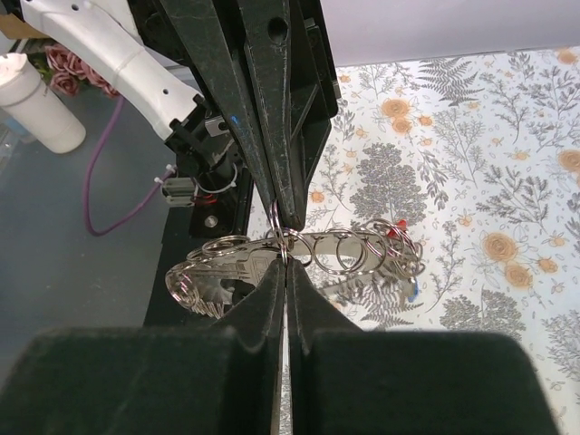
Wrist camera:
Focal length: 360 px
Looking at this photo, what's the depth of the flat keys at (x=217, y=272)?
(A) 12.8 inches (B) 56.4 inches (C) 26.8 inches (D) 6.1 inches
D
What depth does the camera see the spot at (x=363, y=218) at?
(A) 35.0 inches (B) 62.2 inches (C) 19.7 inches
C
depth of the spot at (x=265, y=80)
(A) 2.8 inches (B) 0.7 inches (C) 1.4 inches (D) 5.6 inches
D
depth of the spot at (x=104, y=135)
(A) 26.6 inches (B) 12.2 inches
A
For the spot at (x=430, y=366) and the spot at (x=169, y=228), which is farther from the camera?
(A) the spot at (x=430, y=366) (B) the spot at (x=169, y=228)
B
